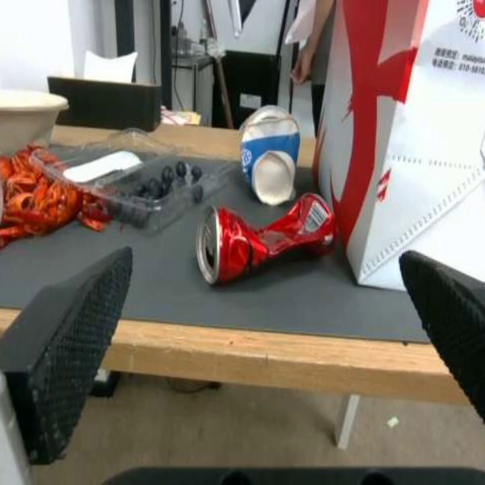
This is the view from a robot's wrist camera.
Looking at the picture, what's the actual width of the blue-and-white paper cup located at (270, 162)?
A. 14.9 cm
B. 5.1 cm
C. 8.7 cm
C.
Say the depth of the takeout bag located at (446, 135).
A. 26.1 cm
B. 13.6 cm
A.
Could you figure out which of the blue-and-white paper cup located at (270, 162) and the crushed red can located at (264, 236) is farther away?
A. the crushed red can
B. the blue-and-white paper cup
B.
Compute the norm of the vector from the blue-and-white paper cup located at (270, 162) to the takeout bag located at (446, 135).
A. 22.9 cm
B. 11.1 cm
A.
